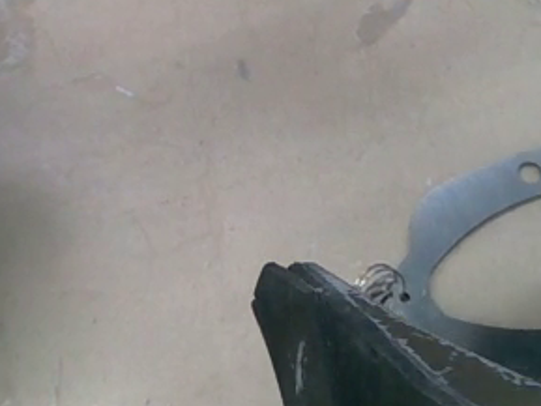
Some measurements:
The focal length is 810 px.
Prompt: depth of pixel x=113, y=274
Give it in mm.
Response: That's 335 millimeters.

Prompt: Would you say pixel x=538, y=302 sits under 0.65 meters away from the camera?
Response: yep

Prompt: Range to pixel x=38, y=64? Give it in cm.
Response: The depth is 35.9 centimeters.

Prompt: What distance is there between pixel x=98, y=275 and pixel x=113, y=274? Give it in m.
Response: About 0.006 meters apart.

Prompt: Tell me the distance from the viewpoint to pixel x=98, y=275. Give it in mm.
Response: 334 millimeters, roughly.

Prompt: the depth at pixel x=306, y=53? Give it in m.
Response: Around 0.365 meters.

